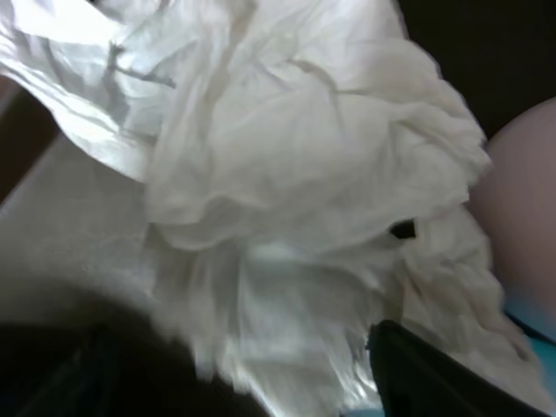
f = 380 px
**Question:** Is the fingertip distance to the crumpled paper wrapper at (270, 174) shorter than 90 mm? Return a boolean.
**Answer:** True

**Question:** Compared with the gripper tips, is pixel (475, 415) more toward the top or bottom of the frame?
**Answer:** Bottom

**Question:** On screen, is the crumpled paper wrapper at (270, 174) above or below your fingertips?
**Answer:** Above

